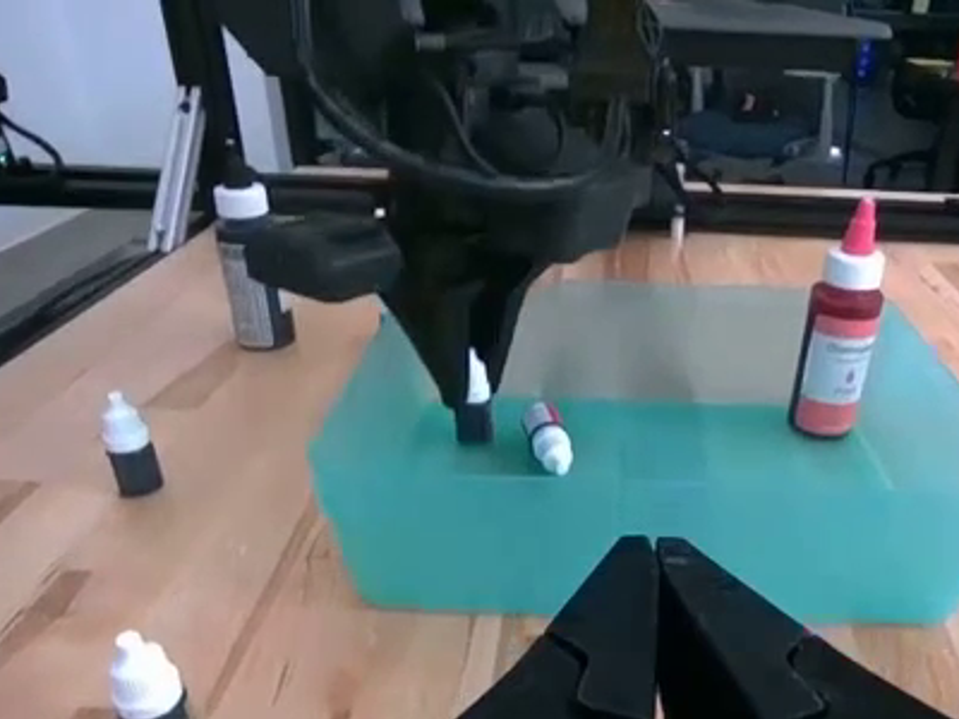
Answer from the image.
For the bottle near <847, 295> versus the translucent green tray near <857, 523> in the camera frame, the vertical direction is up.
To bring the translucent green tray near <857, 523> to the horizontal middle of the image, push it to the left.
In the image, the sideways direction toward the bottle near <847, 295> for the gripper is right.
